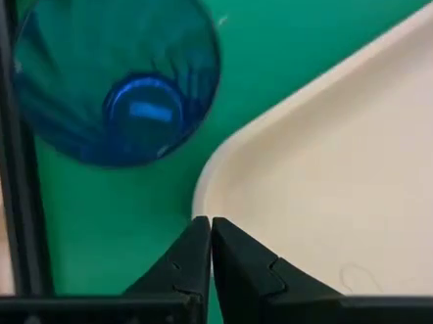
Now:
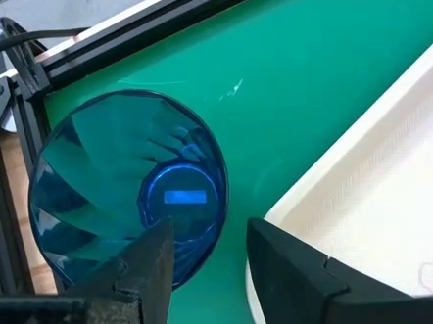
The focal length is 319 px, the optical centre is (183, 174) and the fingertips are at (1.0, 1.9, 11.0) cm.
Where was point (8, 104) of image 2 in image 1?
out of view
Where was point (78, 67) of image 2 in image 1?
out of view
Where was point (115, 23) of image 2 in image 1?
out of view
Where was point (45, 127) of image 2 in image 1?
[10, 10]
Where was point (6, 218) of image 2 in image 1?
out of view
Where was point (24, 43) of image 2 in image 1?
out of view
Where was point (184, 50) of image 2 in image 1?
out of view
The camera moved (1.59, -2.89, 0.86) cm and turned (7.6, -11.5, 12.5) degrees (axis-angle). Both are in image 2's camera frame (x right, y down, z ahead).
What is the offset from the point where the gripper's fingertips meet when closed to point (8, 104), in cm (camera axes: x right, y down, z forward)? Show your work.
In image 1: out of view, so can't triangulate
Depth ≈ 26.1 cm
Right of the camera ≈ -14.5 cm
Down from the camera ≈ -5.8 cm
Offset = (right, down, depth) - fingertips = (-14.5, -5.8, 26.1) - (1.0, 1.9, 11.0) = (-15.5, -7.7, 15.1) cm
If I closed now, would that point be between the fingertips? no
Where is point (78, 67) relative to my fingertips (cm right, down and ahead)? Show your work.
In image 1: out of view, so can't triangulate
Depth ≈ 26.0 cm
Right of the camera = (x - centre x) * depth / focal length = (78 - 183) * 26.0 / 319 = -8.6 cm
Down from the camera = (y - centre y) * depth / focal length = (67 - 174) * 26.0 / 319 = -8.7 cm
Offset = (right, down, depth) - fingertips = (-8.6, -8.7, 26.0) - (1.0, 1.9, 11.0) = (-9.6, -10.6, 15.0) cm
If I closed now, would that point be between the fingertips? no
